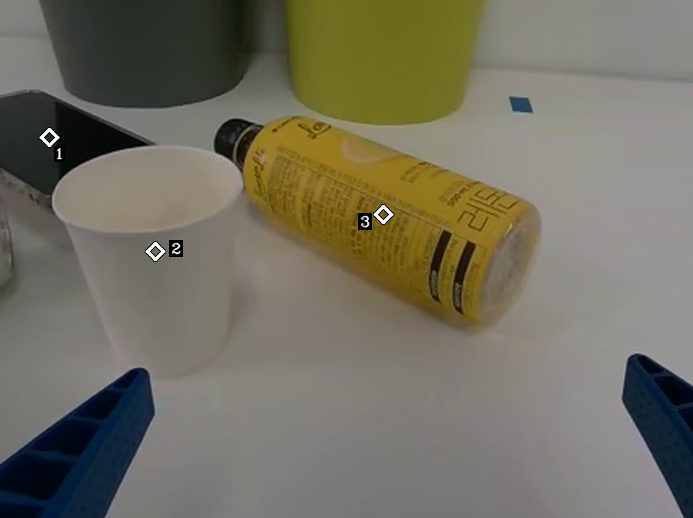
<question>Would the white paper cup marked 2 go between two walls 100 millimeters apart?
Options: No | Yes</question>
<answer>Yes</answer>
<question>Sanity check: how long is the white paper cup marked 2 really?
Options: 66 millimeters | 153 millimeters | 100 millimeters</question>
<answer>100 millimeters</answer>
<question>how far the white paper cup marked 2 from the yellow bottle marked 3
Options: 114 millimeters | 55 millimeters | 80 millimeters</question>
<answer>114 millimeters</answer>
